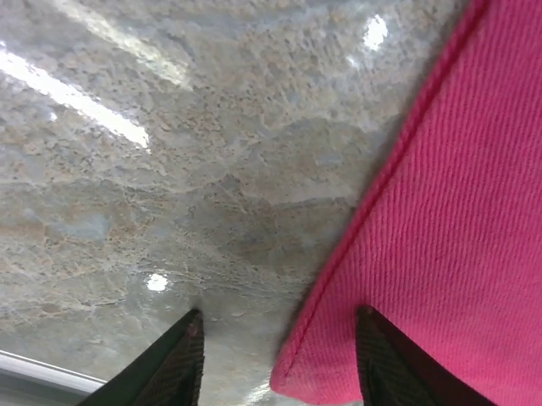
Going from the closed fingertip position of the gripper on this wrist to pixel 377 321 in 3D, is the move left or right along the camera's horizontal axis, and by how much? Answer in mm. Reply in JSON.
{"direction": "right", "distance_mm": 23}

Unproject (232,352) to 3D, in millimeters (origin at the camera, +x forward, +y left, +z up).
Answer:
(105, 13, -47)

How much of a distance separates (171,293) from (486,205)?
0.08 m

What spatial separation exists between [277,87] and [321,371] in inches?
3.55

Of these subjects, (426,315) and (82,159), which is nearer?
(82,159)

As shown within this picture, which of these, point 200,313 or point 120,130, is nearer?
point 120,130

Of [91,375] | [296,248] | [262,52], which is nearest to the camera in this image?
[262,52]

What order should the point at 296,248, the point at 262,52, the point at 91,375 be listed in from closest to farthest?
the point at 262,52 → the point at 296,248 → the point at 91,375

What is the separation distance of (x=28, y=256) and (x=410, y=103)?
97 mm

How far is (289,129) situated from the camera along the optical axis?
0.228 ft

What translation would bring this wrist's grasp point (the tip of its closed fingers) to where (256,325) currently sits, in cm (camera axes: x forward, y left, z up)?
(0.4, 0.7, -0.1)

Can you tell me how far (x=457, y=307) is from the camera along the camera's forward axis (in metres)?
0.10

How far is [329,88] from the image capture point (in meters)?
0.07

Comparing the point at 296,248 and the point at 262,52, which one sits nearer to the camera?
the point at 262,52

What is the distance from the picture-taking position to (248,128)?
0.07 m

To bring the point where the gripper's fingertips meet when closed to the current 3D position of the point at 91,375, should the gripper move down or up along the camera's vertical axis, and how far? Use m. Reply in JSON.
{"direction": "down", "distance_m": 0.021}

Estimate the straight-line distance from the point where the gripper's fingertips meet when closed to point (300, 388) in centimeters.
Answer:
3.4

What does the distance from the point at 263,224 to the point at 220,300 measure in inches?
1.11

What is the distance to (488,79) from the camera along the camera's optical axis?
65 mm

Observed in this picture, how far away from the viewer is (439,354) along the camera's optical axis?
0.11m

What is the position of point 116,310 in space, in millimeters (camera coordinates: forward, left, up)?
(93, 45, -30)

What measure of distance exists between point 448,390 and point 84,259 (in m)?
0.08

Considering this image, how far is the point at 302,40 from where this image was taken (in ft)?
0.20

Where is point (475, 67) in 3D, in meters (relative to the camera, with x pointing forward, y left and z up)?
(0.064, -0.039, 0.027)

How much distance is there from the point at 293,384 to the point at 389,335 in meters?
0.05

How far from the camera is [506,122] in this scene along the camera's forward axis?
0.230 feet

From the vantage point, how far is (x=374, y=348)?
77mm
